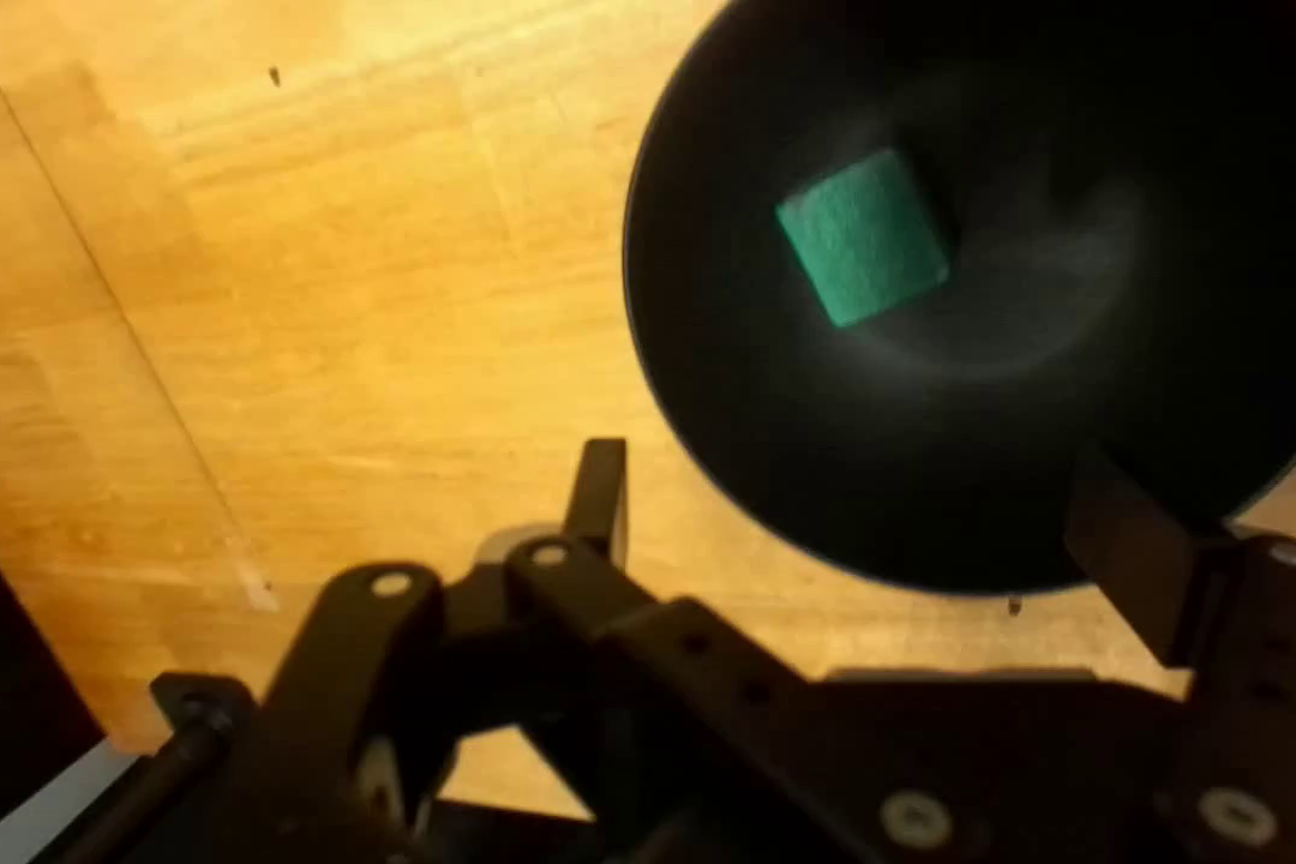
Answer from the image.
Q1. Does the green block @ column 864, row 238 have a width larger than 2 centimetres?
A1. yes

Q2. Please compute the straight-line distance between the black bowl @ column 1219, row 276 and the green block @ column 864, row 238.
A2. 9.5 centimetres

